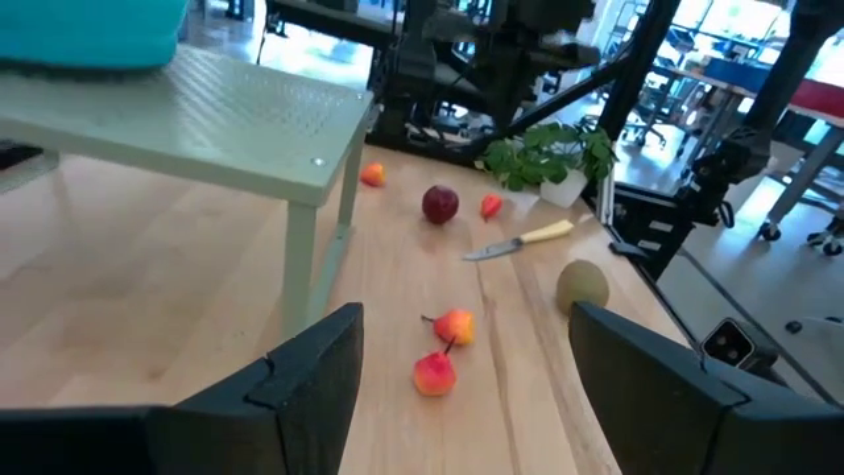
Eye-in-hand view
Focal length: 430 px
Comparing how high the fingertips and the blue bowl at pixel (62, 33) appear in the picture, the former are lower.
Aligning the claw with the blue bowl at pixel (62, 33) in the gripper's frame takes 205 mm left and 83 mm up.
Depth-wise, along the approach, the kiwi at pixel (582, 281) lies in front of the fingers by 290 mm.
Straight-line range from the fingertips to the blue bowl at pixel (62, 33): 270 mm.
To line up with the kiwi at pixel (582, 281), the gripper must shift right.
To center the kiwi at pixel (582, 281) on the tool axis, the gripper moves 145 mm right and 126 mm down.
